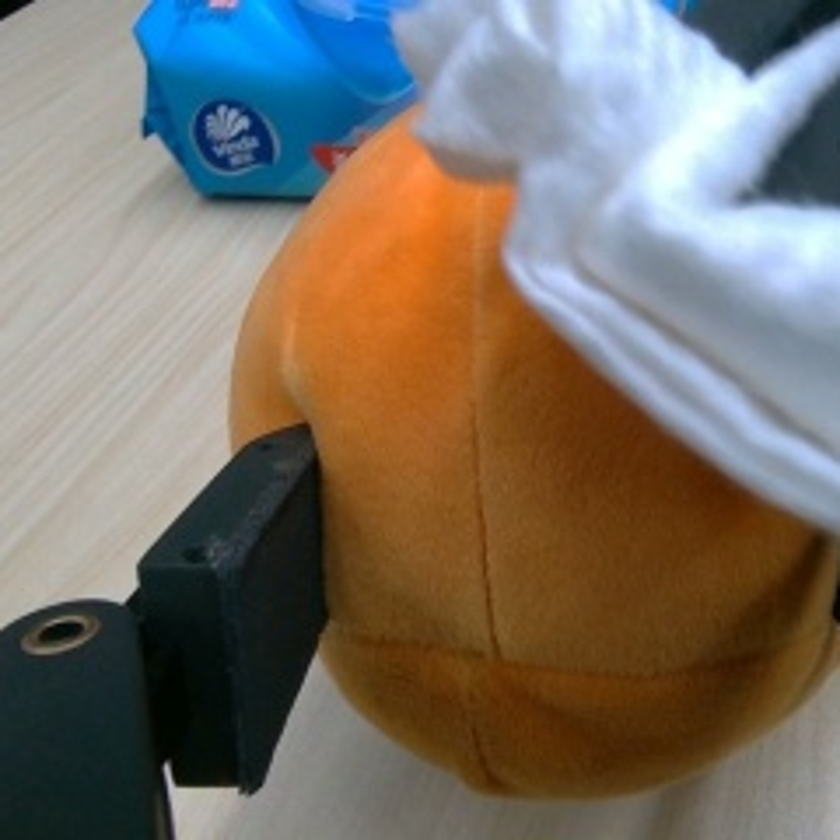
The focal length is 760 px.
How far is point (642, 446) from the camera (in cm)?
7.2
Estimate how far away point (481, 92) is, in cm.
5.5
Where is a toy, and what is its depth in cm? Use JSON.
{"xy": [596, 498], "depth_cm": 7.3}
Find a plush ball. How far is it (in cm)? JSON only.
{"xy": [579, 631], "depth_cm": 7.7}
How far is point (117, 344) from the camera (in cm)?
26.0
